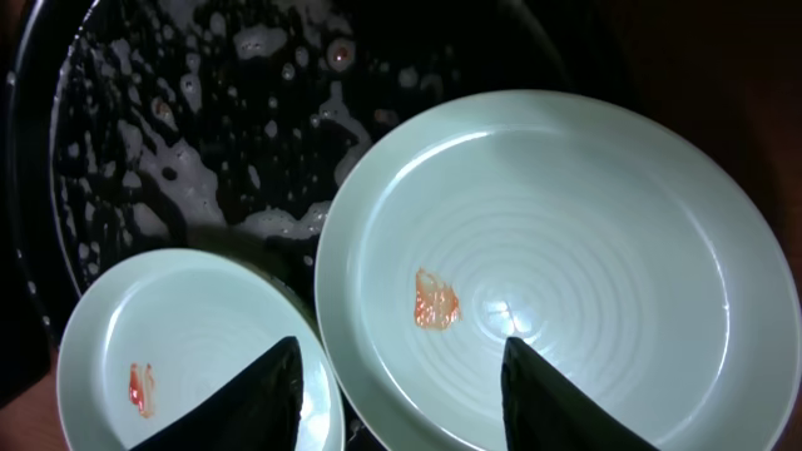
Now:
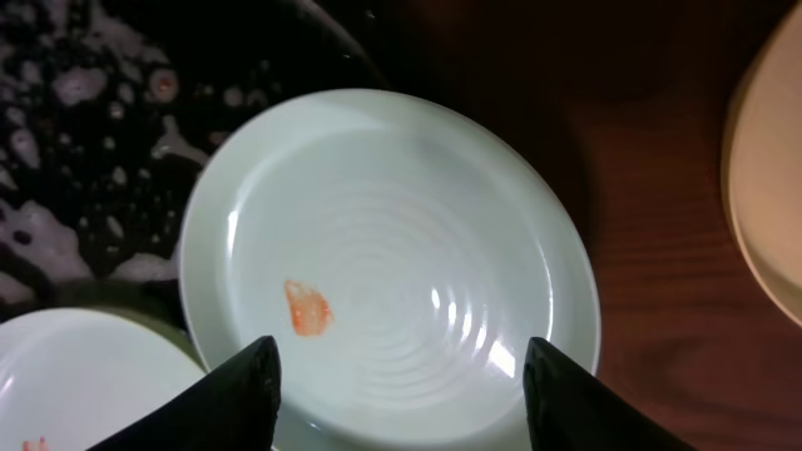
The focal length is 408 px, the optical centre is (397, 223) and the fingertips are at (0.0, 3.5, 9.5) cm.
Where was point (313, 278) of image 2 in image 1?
[449, 274]
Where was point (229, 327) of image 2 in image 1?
[352, 309]
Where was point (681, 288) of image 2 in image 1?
out of view
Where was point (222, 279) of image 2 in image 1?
[354, 263]
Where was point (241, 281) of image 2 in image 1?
[371, 266]
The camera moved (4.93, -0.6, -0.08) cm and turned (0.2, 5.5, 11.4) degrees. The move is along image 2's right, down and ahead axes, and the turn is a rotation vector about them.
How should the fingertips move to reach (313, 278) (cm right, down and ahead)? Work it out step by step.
In image 1: (449, 274)
Lens distortion: small
With the camera's turn undone = (449, 274) rotated by (-0.2, -5.5, -11.4) degrees = (419, 268)
Parallax in x = 419 - 313 = 106 px
Pixels from centre = 419 - 397 = 22 px
Depth = (focal length * move right - pixels from centre * move ahead) / parallax = (408 * 4.93 - 22 * (-0.08)) / 106 = (2011.44 - (-1.76)) / 106 = 2013.2 / 106 = 19.0 cm
Right of the camera = (x - centre x) * depth / focal length = (313 - 397) * 19.0 / 408 = -3.9 cm
Down from the camera = (y - centre y) * depth / focal length = (278 - 223) * 19.0 / 408 = 2.6 cm
From the fingertips = (right, down, depth) - fingertips = (-3.9, 2.6, 19.0) - (0.0, 3.5, 9.5) = (-3.9, -0.9, 9.5) cm
If I closed now, would that point be between the fingertips? no
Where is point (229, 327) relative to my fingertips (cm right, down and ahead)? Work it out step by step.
In image 1: (352, 309)
Lens distortion: small
With the camera's turn undone = (352, 309) rotated by (-0.2, -5.5, -11.4) degrees = (330, 323)
Parallax in x = 330 - 229 = 101 px
Pixels from centre = 330 - 397 = -67 px
Depth = (focal length * move right - pixels from centre * move ahead) / parallax = (408 * 4.93 - (-67) * (-0.08)) / 101 = (2011.44 - 5.36) / 101 = 2006.08 / 101 = 19.9 cm
Right of the camera = (x - centre x) * depth / focal length = (229 - 397) * 19.9 / 408 = -8.2 cm
Down from the camera = (y - centre y) * depth / focal length = (327 - 223) * 19.9 / 408 = 5.1 cm
From the fingertips = (right, down, depth) - fingertips = (-8.2, 5.1, 19.9) - (0.0, 3.5, 9.5) = (-8.2, 1.6, 10.4) cm
If I closed now, would that point be between the fingertips? no
